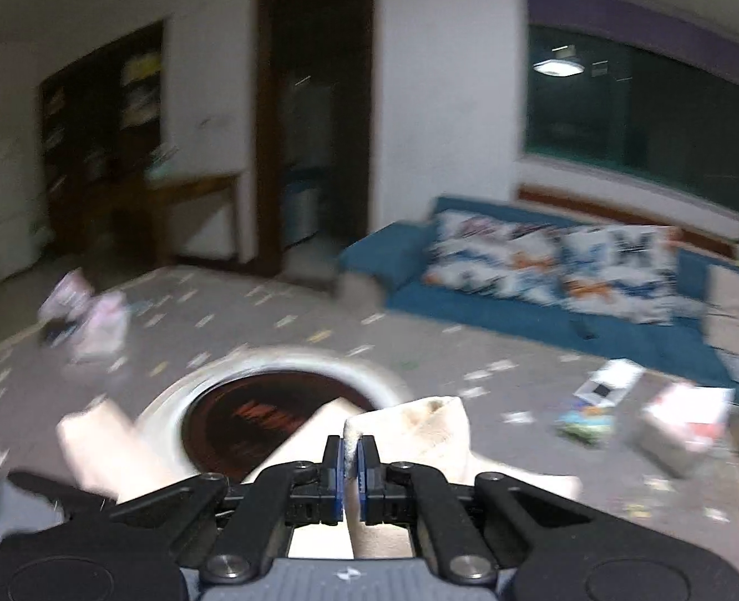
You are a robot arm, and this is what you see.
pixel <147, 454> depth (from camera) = 36.0 centimetres.
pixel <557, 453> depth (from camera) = 39.3 centimetres.
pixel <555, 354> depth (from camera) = 60.5 centimetres.
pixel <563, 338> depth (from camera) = 141.7 centimetres.
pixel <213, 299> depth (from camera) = 74.9 centimetres.
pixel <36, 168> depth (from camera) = 310.4 centimetres.
